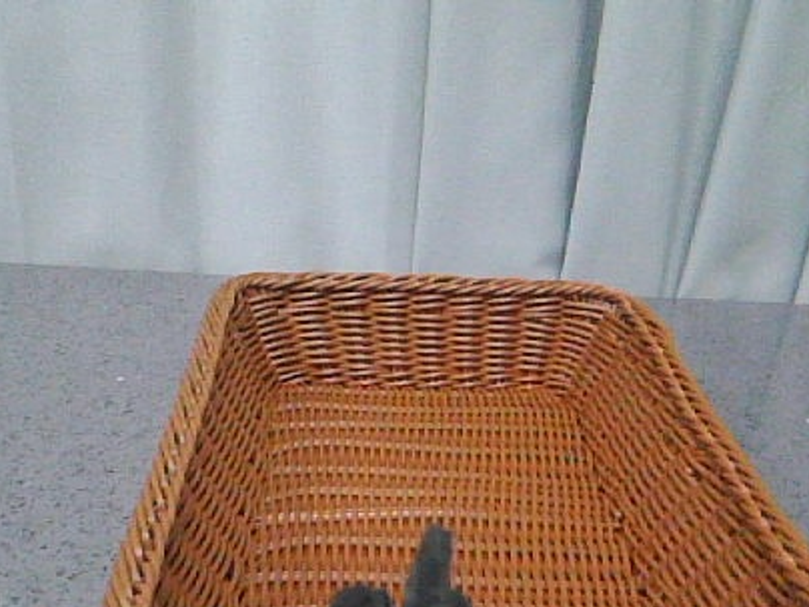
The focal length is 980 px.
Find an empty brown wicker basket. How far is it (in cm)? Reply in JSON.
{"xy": [179, 491], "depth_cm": 36.7}
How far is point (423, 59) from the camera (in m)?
0.663
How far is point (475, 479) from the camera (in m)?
0.490
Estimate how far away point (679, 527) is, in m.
0.415
